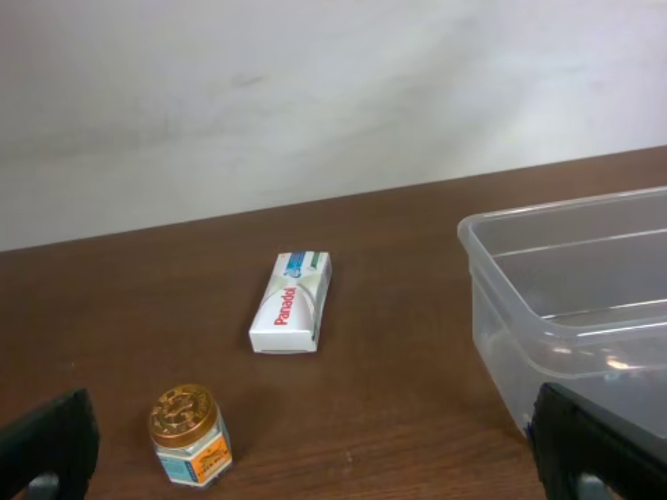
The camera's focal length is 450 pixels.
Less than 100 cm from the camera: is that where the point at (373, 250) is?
Yes.
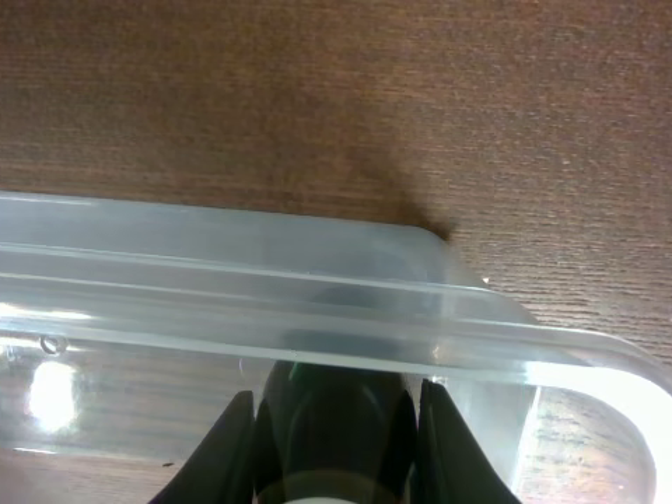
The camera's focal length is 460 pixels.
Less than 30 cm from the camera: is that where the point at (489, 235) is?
Yes.
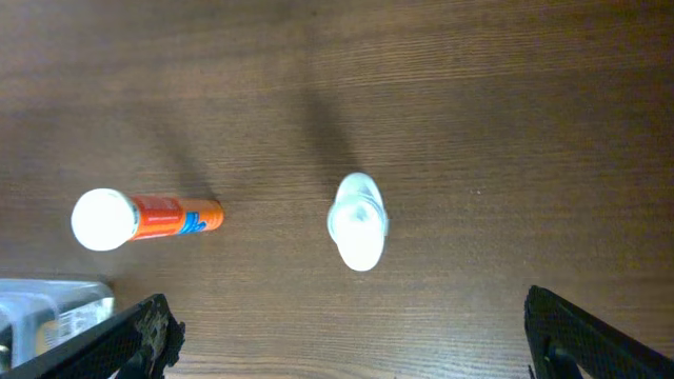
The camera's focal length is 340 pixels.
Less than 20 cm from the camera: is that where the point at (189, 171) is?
No.
